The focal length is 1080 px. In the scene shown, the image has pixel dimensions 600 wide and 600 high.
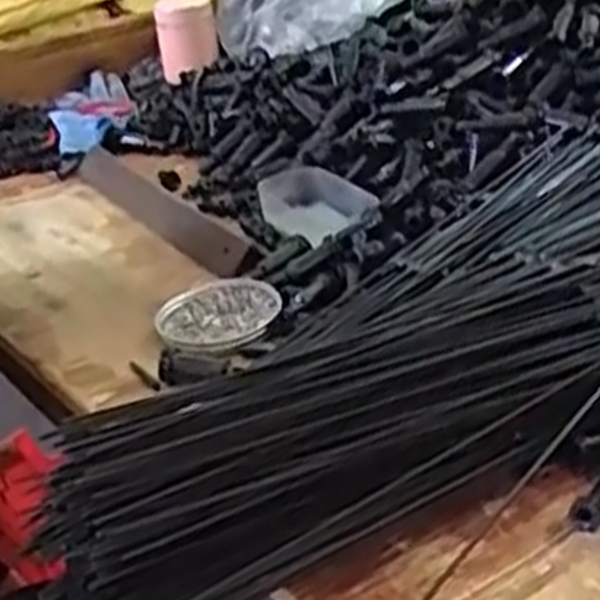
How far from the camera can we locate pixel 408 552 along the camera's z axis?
22.10 inches

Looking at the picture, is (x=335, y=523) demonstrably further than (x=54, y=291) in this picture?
No

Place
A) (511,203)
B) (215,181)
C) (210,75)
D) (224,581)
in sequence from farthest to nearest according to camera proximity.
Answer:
(210,75)
(215,181)
(511,203)
(224,581)

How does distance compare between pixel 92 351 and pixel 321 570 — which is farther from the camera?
pixel 92 351

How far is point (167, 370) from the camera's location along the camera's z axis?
2.389 feet

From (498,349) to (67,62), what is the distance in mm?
795

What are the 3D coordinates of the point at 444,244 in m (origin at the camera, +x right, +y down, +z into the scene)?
(0.104, -0.040, 0.774)

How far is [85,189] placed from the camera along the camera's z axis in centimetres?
104.9

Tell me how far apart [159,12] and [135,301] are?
0.51 meters

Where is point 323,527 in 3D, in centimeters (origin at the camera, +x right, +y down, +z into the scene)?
(1.2, 11.4, 53.7)

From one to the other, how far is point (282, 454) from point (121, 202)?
0.51 metres

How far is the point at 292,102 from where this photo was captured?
1.05 meters

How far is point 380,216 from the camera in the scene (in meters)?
0.82

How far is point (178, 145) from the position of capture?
1097 millimetres

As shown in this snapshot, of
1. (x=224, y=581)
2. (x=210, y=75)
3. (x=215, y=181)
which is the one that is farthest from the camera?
(x=210, y=75)

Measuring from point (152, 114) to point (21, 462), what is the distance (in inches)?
15.05

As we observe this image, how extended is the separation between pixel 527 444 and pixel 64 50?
2.770 feet

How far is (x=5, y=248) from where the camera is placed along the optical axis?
96.1cm

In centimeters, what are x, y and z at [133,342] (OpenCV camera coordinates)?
(-12.0, 3.1, 78.9)

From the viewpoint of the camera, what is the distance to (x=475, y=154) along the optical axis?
86.0 cm

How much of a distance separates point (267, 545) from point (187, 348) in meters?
0.25

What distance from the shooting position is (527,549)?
0.55 metres

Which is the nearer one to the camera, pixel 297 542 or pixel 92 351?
pixel 297 542
